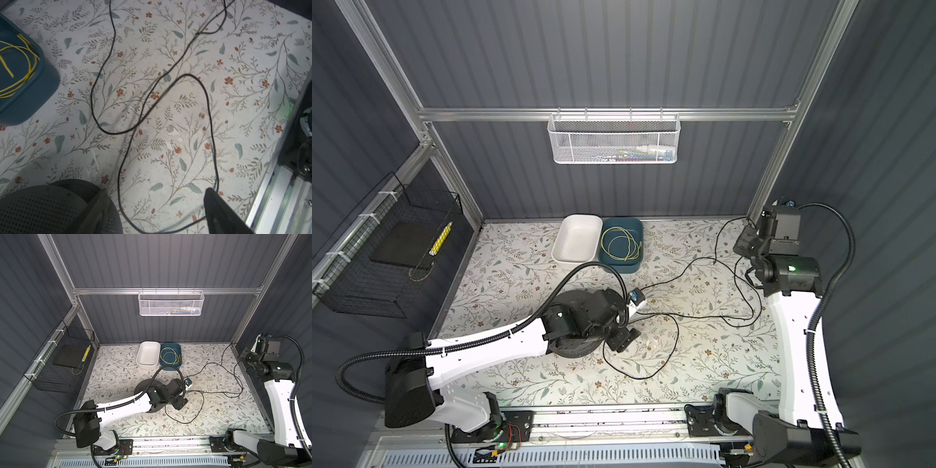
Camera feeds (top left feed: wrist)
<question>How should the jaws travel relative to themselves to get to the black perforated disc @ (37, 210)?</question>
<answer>15.3 cm left, 8.9 cm down and 4.6 cm forward</answer>
